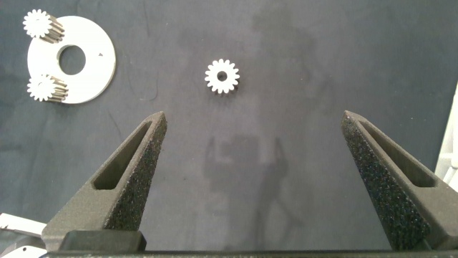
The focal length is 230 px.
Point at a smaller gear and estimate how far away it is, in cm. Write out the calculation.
Pixel: (48, 89)
Opposite edges: (47, 75), (47, 100)
Size in the image = 100 - 75 = 25 px
True size ≈ 3.7 cm
Distance from the camera = focal length · true size / size in the image = 230 · 3.7 / 25 = 34.0 cm
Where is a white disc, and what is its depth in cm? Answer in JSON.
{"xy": [86, 36], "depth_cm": 36.7}
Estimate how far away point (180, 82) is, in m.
0.37
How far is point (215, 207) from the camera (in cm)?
36.9
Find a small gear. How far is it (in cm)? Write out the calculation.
Pixel: (222, 77)
Opposite edges: (220, 93), (224, 60)
Size in the image = √((224 - 220)² + (93 - 60)²) = 33 px
True size ≈ 4.8 cm
Distance from the camera = focal length · true size / size in the image = 230 · 4.8 / 33 = 33.5 cm
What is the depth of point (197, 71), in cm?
37.1
